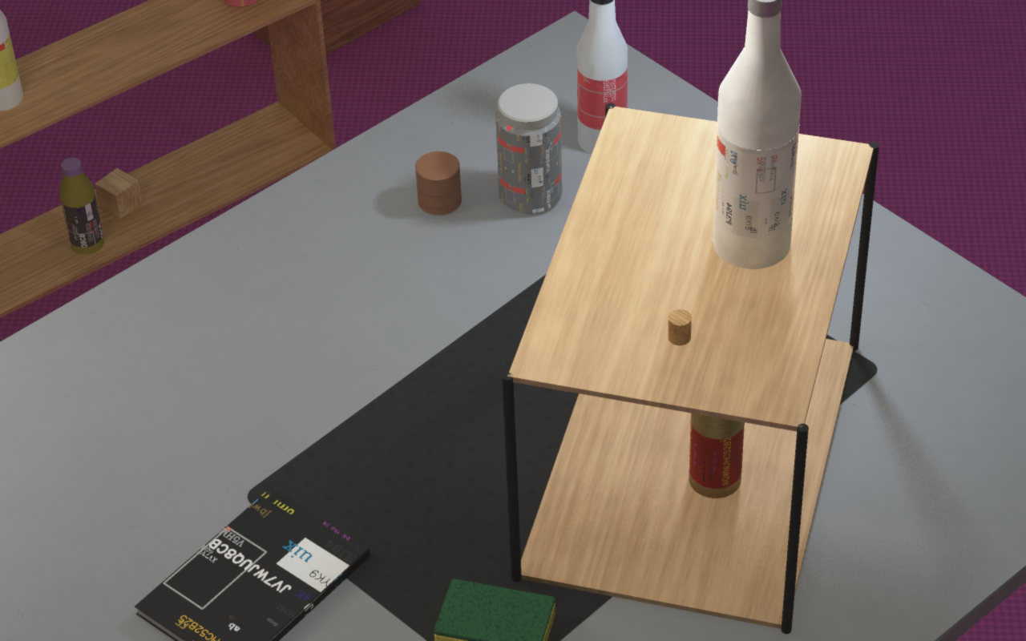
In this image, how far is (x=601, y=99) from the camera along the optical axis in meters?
2.805

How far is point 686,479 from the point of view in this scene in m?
2.476

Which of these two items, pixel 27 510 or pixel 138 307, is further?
pixel 138 307

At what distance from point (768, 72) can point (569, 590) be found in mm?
578

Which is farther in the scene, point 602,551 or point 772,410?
point 602,551

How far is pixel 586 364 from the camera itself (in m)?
2.201

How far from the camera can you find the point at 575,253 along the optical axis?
2310 mm

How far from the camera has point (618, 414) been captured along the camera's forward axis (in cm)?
254.6

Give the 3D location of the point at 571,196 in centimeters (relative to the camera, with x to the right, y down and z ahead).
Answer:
(6.9, -14.7, 281.2)

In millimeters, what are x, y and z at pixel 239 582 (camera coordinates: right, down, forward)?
(-275, 263, 2387)

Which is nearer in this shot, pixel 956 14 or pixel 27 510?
pixel 27 510

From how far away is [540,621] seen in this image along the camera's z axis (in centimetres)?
232.2

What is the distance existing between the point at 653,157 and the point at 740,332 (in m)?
0.266

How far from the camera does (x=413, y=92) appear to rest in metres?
4.447

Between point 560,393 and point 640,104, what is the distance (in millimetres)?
505

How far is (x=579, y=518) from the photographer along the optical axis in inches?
96.17

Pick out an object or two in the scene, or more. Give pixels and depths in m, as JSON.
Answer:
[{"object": "jar", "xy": [529, 148], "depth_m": 2.716}]

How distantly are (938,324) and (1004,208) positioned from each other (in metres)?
1.588
